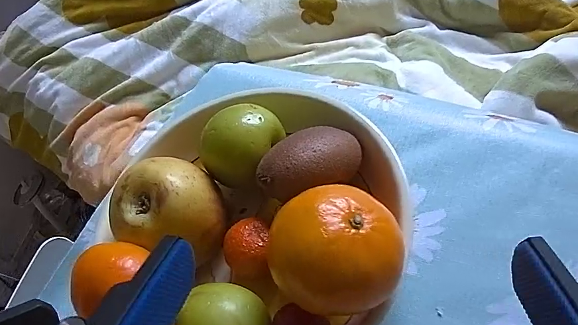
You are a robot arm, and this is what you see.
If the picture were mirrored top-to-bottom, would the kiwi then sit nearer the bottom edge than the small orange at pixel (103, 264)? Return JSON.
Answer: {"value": "yes"}
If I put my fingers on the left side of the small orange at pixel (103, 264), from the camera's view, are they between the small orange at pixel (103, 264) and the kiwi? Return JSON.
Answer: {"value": "no"}
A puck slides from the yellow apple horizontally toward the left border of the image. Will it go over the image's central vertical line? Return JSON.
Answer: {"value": "no"}
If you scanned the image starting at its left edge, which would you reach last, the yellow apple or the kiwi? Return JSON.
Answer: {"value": "the kiwi"}
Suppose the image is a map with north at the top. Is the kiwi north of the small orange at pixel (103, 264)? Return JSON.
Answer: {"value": "yes"}
